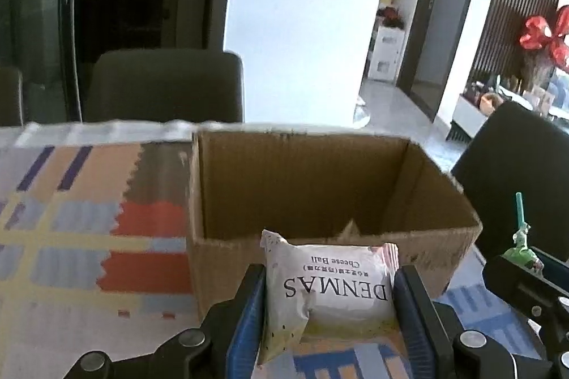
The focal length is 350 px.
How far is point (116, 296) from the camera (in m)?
0.305
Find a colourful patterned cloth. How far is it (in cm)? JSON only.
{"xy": [67, 259], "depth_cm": 32.0}
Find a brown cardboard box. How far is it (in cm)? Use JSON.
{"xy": [302, 187], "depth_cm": 37.7}
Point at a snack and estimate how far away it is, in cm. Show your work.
Position in the image: (321, 289)
Endpoints: (266, 296), (391, 298)
Span in the image = sqrt((391 - 266)**2 + (298 - 296)**2) = 125 px
Physical span ~ 3.8 cm
Depth = focal length * physical span / span in the image = 350 * 3.8 / 125 = 10.6 cm
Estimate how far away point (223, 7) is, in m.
1.152
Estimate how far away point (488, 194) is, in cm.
79.4
